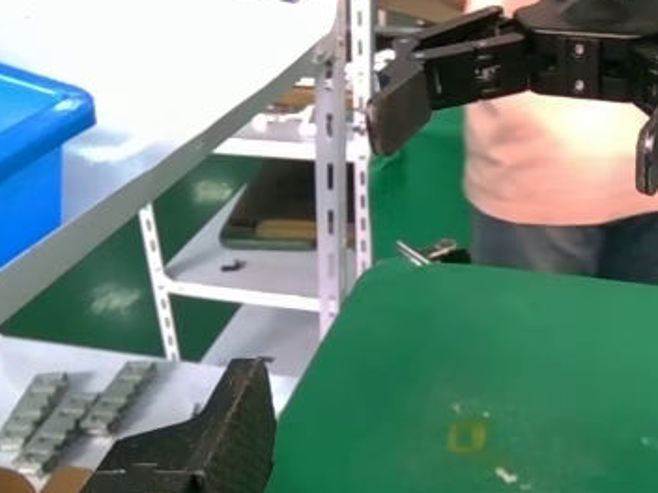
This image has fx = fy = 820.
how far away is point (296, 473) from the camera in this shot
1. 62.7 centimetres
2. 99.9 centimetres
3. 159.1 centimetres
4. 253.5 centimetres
1.
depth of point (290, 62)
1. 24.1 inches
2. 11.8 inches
1.
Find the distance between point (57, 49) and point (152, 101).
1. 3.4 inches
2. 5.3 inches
1.
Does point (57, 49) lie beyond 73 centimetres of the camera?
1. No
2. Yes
1.
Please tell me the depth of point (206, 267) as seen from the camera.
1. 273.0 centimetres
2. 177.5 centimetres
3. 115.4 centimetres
2.
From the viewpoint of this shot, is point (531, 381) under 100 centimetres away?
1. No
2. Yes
2.
